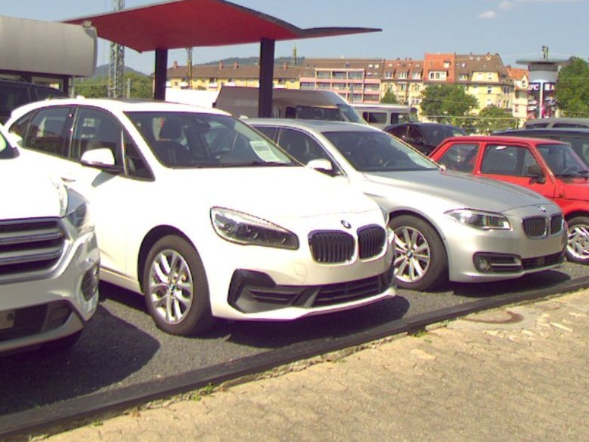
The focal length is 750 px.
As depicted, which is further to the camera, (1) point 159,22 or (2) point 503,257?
(1) point 159,22

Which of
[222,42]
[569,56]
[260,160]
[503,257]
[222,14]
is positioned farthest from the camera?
[569,56]

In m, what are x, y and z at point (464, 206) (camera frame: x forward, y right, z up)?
(6.55, 1.42, 0.13)

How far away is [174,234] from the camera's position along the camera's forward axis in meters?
4.96

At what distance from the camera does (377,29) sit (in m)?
22.8

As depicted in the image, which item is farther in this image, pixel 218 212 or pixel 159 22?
pixel 159 22

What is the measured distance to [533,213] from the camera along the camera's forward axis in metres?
6.60

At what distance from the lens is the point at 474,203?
6.55m

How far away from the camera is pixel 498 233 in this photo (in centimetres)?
644

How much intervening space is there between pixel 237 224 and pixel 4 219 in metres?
1.71

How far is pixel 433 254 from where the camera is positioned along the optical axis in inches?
261

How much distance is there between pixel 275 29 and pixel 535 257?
48.2 feet

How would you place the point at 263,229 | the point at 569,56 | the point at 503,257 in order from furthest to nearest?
the point at 569,56 > the point at 503,257 > the point at 263,229

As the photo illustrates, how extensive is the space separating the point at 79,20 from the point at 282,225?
19548mm

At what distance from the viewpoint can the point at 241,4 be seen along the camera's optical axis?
735 inches

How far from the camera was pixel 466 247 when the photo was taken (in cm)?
647

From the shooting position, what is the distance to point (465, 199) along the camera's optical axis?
654cm

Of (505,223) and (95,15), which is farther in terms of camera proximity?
(95,15)

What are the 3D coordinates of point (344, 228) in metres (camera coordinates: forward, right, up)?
(4.99, 0.31, -0.04)

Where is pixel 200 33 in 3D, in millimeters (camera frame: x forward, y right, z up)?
(21957, -2834, 5379)

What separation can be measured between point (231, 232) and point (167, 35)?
63.3ft

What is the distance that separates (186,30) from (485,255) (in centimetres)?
1727

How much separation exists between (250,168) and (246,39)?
17.1 m
